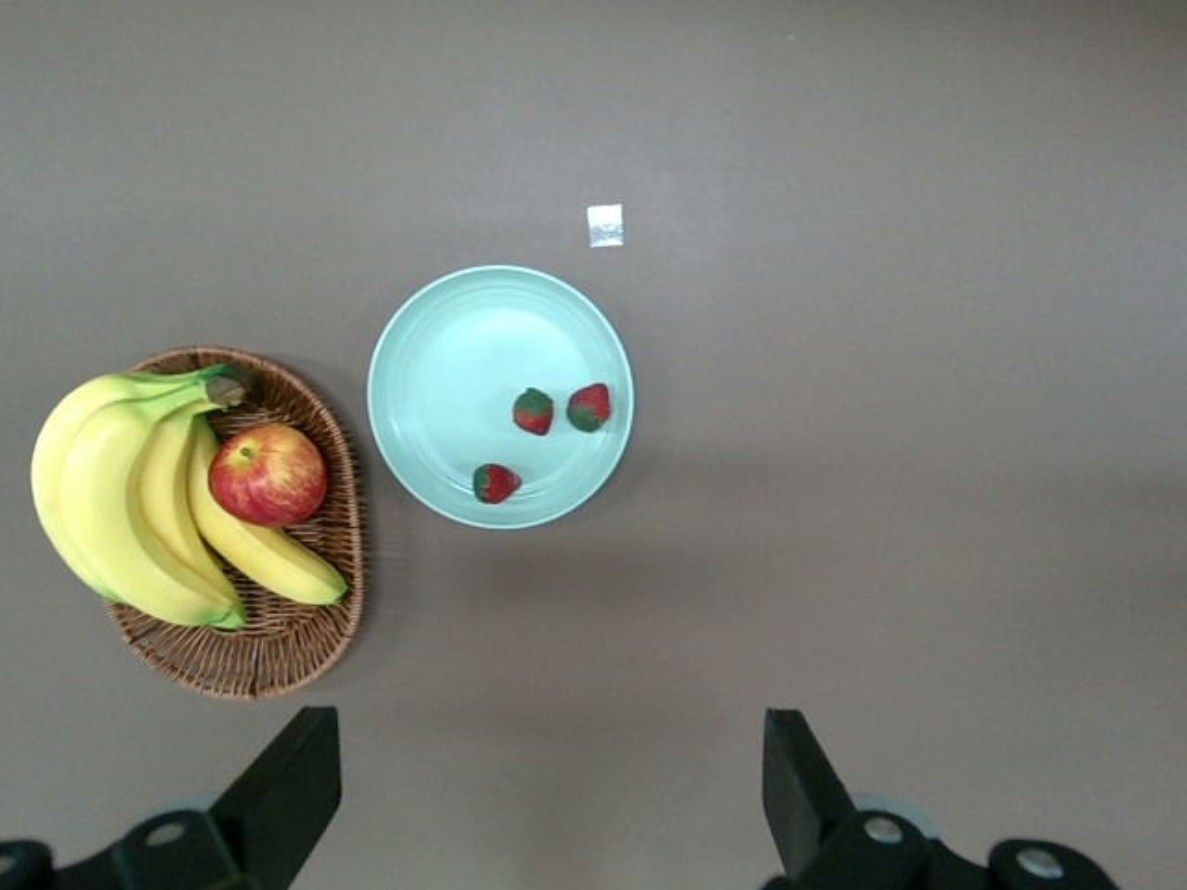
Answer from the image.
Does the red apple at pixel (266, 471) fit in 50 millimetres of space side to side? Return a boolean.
False

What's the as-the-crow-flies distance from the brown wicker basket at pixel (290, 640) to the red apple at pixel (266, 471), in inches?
Just about 6.6 inches.

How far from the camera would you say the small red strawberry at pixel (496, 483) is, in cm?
Its depth is about 53.7 centimetres.

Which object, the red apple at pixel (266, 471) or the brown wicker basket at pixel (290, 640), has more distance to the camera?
I think the brown wicker basket.

